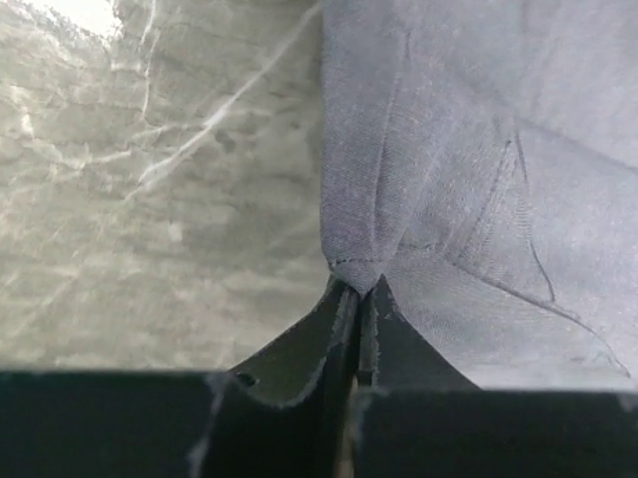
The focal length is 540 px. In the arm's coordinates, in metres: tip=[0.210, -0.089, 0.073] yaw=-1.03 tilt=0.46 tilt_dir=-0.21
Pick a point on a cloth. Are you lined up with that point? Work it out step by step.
Cloth: at (577, 71)
Where the gripper would land: (319, 182)
Error right in the picture ≈ 0.100 m
Error up in the picture ≈ 0.034 m
Picture right, in the arm's axes = (cos(yaw), sin(yaw)) = (cos(-1.03), sin(-1.03)) = (0.515, -0.857)
Picture up, in the arm's axes = (-sin(yaw), cos(yaw)) = (0.857, 0.515)
Move = error right * picture right + error up * picture up = 0.100 * (0.515, -0.857) + 0.034 * (0.857, 0.515) = (0.081, -0.068) m
New position = tip + move = (0.210, -0.089) + (0.081, -0.068) = (0.291, -0.157) m
Distance to move = sqrt(0.081^2 + (-0.068)^2) = 0.106 m
Lined up (within 0.02 m)? 0.106 >= 0.02, so no
